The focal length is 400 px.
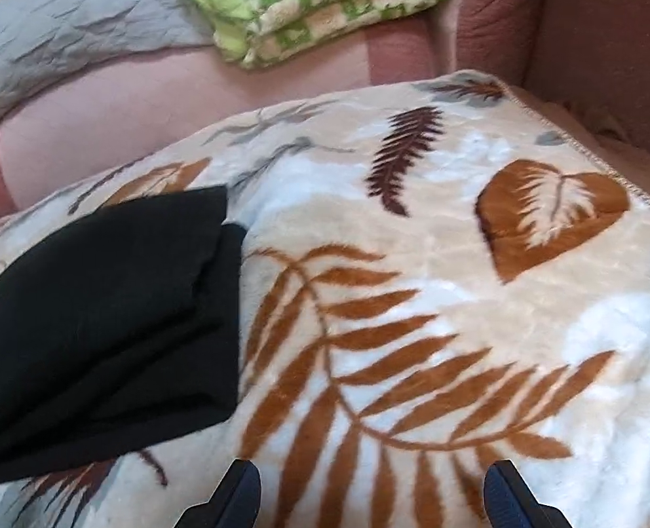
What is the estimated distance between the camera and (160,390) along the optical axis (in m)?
0.142

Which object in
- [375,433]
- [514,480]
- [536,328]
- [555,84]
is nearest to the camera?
[514,480]

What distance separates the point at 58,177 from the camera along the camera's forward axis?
0.556 meters

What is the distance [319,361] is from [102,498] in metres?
0.112

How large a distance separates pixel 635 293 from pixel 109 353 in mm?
249

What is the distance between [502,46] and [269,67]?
0.349m

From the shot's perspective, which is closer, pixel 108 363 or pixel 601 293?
pixel 108 363

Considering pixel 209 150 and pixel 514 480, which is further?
pixel 209 150

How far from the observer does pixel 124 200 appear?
382 mm

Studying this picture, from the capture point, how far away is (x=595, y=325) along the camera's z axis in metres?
0.158

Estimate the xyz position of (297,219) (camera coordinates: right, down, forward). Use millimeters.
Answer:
(-14, -23, 203)

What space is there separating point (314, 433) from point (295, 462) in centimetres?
1.3

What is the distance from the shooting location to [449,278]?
198mm

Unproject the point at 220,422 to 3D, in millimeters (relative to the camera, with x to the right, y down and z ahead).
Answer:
(-41, 59, 143)

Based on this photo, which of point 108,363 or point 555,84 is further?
point 555,84

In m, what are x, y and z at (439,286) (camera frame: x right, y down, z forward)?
(0.056, 0.010, 0.195)

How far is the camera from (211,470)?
12.6 cm

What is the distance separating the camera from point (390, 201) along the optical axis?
268mm

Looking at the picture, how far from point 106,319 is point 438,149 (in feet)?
0.954

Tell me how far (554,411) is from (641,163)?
323mm

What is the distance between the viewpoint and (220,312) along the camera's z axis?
15.8 centimetres

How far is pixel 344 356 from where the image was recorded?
0.536 ft

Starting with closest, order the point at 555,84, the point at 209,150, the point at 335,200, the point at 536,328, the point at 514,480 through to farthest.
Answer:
the point at 514,480 < the point at 536,328 < the point at 335,200 < the point at 209,150 < the point at 555,84
